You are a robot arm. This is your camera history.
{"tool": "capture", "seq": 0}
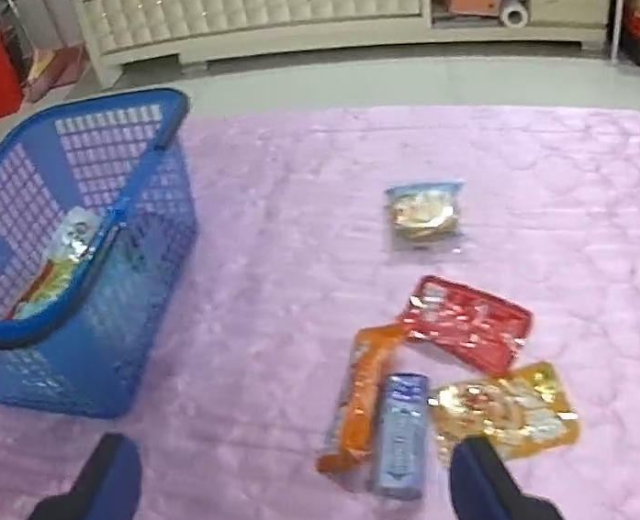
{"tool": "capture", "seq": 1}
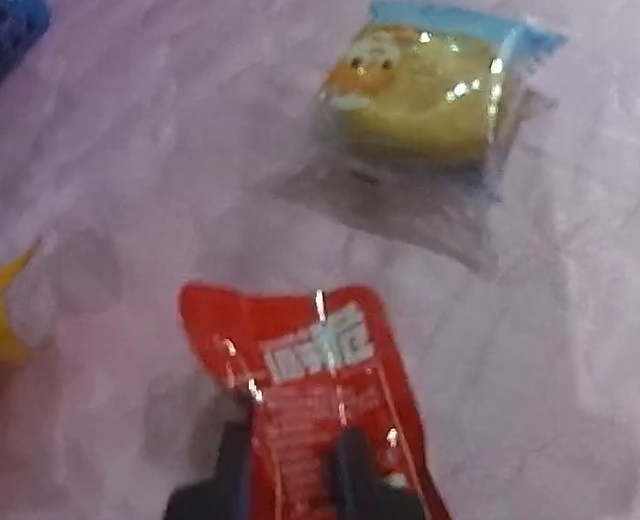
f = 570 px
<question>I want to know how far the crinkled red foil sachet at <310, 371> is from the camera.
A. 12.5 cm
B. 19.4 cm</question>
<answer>A</answer>
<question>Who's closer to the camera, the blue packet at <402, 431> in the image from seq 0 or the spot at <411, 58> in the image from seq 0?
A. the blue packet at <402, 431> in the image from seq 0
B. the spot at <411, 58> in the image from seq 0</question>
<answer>A</answer>
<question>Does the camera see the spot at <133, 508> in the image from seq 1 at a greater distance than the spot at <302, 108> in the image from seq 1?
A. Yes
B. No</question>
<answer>B</answer>
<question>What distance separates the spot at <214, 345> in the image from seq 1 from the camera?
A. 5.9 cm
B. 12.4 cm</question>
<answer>B</answer>
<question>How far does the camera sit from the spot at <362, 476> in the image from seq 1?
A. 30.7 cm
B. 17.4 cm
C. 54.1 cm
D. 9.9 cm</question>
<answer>D</answer>
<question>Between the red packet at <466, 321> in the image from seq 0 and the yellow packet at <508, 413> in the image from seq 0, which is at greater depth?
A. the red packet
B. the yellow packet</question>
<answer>A</answer>
